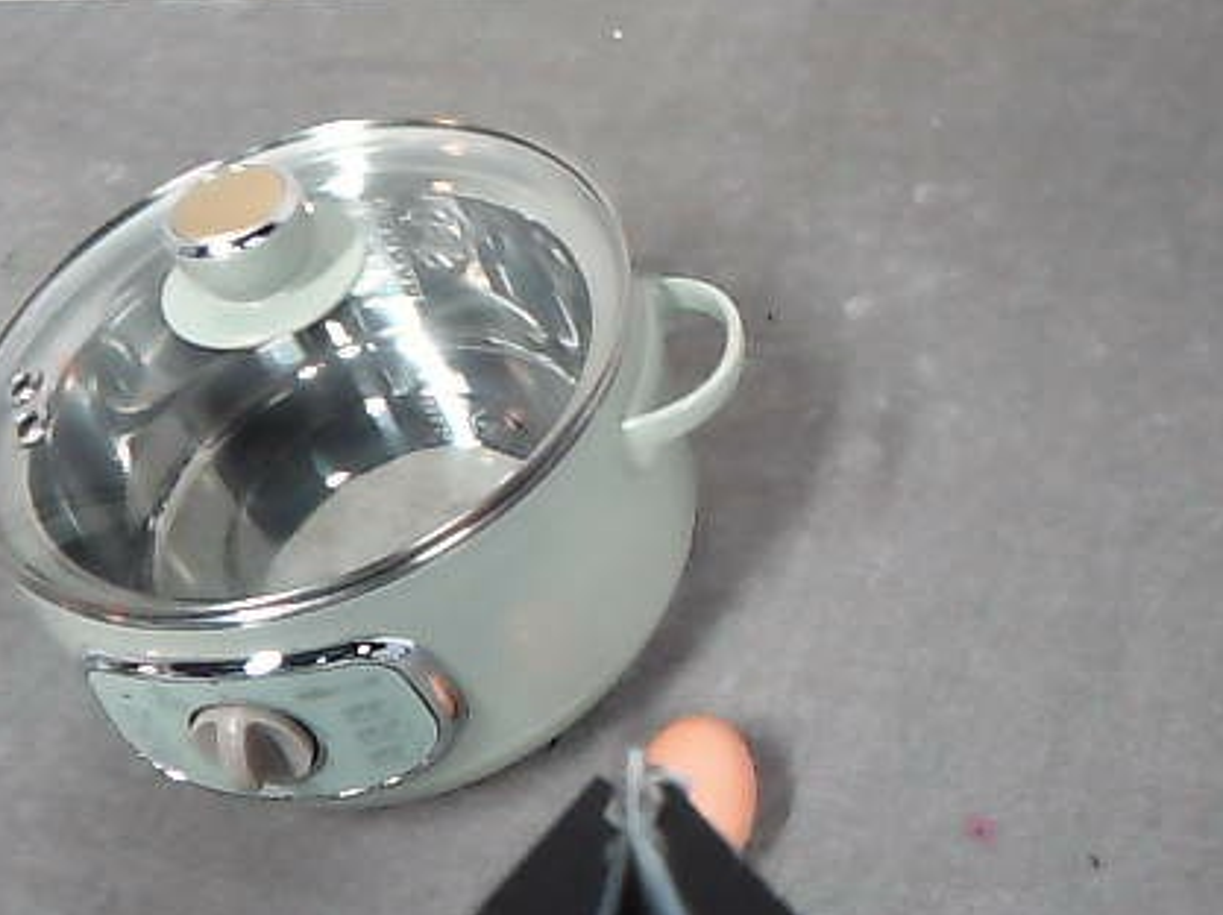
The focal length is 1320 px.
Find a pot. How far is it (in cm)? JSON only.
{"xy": [535, 602], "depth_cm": 42.3}
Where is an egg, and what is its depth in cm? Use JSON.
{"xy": [708, 769], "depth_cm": 43.6}
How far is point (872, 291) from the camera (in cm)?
61.1
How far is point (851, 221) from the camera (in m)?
0.64
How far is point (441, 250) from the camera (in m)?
0.51
